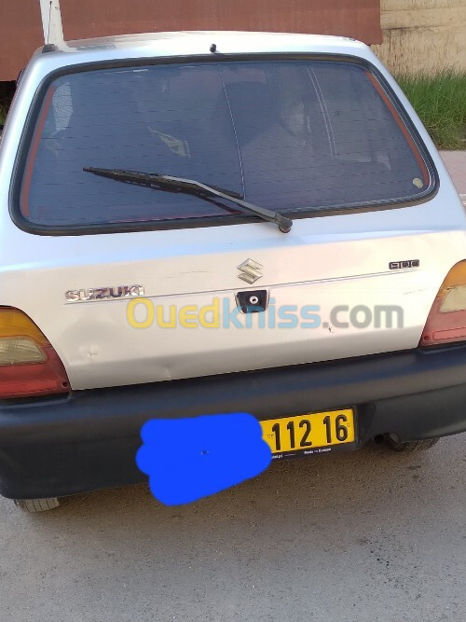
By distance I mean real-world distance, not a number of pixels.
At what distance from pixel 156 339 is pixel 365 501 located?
1.11 metres

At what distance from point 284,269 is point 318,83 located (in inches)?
29.5

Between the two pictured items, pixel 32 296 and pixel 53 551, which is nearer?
pixel 32 296

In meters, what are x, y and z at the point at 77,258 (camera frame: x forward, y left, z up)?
(2.37, 0.46, 0.15)

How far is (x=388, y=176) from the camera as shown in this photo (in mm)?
2699

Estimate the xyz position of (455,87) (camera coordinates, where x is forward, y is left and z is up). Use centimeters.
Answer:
(887, -250, 251)

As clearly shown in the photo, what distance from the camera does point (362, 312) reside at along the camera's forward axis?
2.54 m

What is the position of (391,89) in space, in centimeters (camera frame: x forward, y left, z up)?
(287, -58, 80)

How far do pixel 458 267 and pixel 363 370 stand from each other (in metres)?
0.48

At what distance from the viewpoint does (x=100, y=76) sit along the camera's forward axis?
2.66 m

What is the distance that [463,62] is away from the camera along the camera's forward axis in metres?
9.90

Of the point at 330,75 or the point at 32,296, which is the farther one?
the point at 330,75

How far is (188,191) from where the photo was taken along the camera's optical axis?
252 cm

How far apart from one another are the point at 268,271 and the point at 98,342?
560 mm

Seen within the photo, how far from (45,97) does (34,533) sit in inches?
60.4

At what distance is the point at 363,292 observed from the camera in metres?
2.53

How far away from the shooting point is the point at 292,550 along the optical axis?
272 cm

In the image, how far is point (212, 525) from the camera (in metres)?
2.87

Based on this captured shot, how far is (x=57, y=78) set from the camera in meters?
2.67

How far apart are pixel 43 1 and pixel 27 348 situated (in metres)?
4.24
